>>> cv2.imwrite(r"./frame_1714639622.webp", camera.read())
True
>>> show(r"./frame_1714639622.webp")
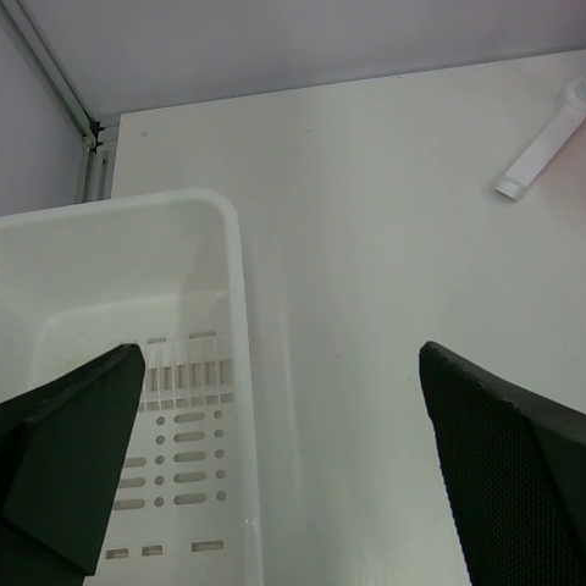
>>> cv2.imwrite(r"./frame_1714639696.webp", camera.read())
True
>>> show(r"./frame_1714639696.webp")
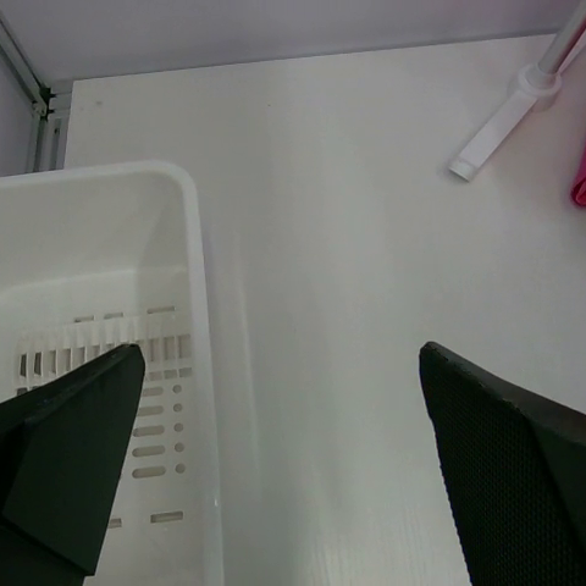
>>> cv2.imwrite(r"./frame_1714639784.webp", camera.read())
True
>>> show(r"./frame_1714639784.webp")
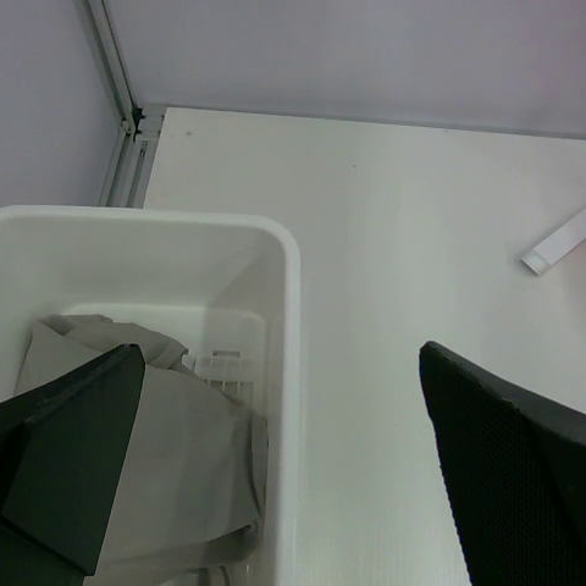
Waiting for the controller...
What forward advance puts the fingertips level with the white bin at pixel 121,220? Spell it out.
Nine inches
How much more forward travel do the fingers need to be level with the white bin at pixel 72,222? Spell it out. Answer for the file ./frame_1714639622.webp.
Nine inches
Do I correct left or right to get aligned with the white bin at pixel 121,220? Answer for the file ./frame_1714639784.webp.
Left
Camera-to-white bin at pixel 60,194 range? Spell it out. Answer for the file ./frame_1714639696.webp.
Sixteen inches
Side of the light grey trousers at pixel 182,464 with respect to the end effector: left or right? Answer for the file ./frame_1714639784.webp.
Left
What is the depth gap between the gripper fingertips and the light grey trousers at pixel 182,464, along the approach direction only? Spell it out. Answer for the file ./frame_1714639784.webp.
Two inches
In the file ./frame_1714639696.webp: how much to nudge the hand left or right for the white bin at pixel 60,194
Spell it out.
Left by seven inches
